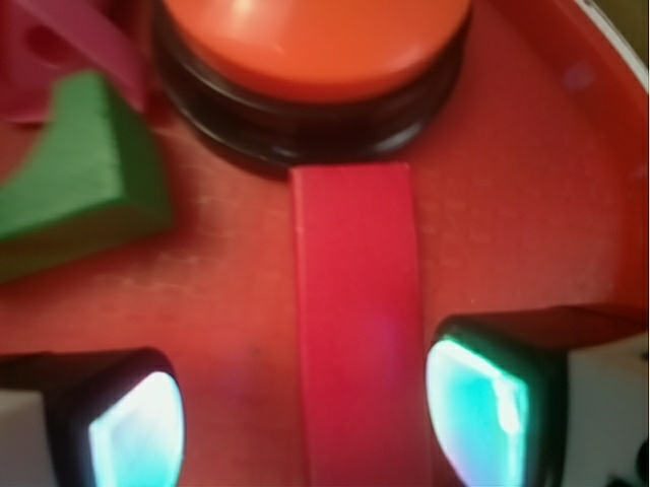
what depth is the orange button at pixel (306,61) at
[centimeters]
6.1 cm
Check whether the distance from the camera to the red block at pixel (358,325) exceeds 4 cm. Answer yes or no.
yes
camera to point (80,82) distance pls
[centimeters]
6.3 cm
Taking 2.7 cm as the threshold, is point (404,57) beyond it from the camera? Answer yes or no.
yes
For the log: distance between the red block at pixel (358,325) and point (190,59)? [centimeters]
6.8 cm
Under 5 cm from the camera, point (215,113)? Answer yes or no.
no
